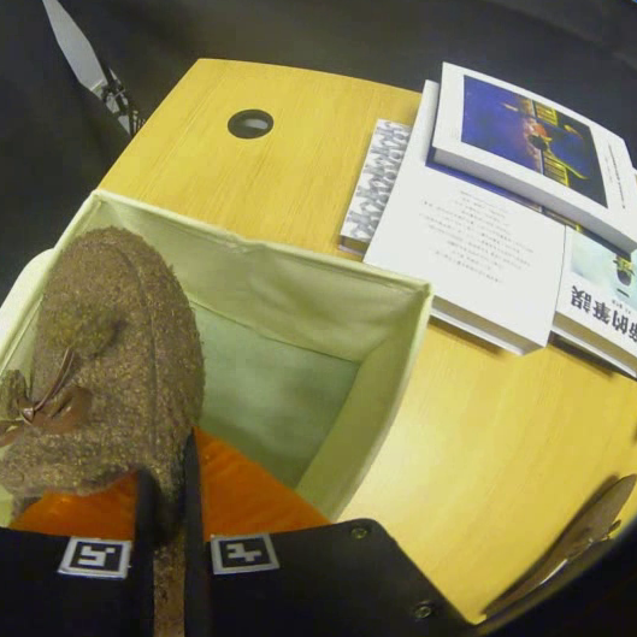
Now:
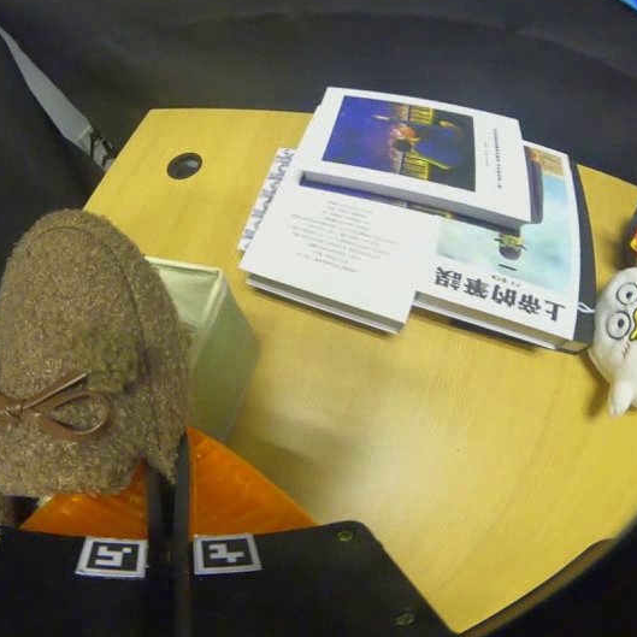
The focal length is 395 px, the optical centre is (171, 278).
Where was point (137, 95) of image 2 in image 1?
[183, 39]
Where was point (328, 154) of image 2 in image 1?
[465, 136]
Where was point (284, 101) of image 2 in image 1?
[367, 70]
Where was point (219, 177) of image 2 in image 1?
[296, 143]
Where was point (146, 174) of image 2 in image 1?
[200, 128]
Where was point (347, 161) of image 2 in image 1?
[488, 149]
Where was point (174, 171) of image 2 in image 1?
[236, 129]
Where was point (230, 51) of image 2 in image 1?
[313, 3]
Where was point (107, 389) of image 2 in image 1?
moved
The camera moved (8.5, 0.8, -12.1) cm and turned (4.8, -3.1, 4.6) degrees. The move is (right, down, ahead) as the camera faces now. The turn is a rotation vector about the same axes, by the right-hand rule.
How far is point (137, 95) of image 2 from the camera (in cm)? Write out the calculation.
In image 1: (183, 39)
Lens distortion: too large to triangulate
Depth ≈ 71.2 cm
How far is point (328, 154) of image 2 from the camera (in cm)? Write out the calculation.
In image 1: (465, 136)
Lens distortion: too large to triangulate
Depth ≈ 35.6 cm
